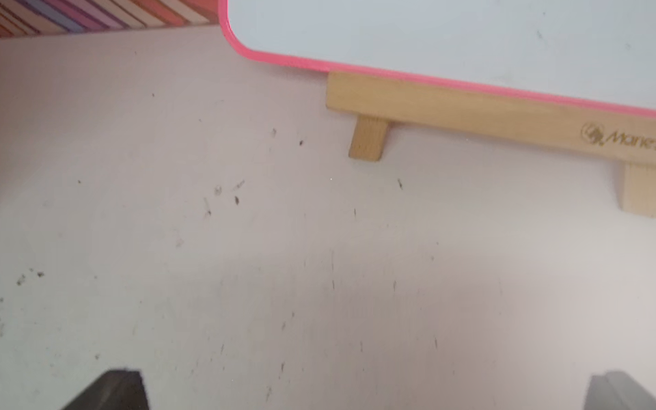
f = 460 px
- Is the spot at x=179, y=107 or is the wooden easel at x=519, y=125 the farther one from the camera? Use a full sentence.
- Comparing how far the spot at x=179, y=107 and the wooden easel at x=519, y=125 are from the camera, the farther is the spot at x=179, y=107.
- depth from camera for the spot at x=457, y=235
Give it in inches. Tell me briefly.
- The spot at x=457, y=235 is at a depth of 9.7in.
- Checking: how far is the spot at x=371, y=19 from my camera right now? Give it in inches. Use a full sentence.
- The camera sees the spot at x=371, y=19 at a depth of 9.5in.
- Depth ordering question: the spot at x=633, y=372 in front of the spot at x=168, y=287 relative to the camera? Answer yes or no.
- Yes.
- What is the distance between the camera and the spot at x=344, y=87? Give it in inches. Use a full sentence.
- The image puts the spot at x=344, y=87 at a depth of 9.7in.
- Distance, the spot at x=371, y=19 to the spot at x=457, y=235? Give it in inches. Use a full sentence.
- The Euclidean distance from the spot at x=371, y=19 to the spot at x=457, y=235 measures 4.7in.
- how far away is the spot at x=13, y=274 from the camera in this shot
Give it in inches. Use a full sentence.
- From where the picture was taken, the spot at x=13, y=274 is about 10.6in away.
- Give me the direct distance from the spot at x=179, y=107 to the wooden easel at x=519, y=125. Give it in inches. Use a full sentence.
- The 3D distance between the spot at x=179, y=107 and the wooden easel at x=519, y=125 comes to 9.1in.
